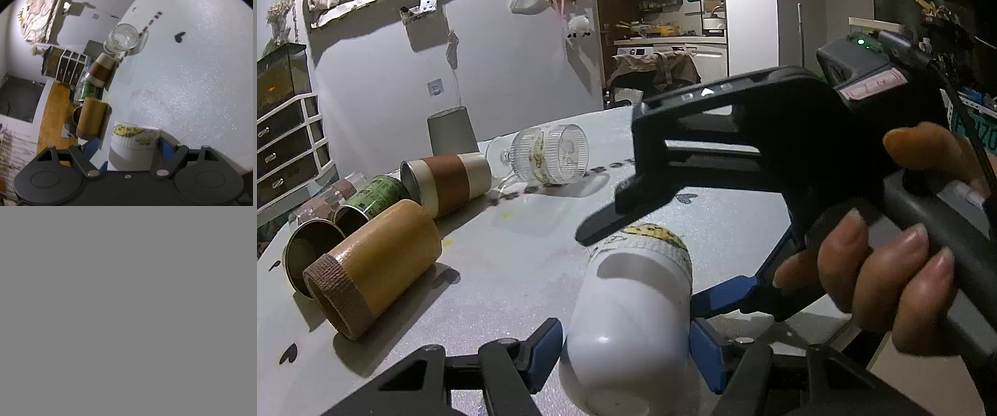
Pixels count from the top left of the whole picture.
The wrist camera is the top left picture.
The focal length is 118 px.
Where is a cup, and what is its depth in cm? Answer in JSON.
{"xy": [134, 142], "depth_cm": 12.8}
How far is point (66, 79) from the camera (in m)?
1.188
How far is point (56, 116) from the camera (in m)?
1.195
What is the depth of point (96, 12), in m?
0.818
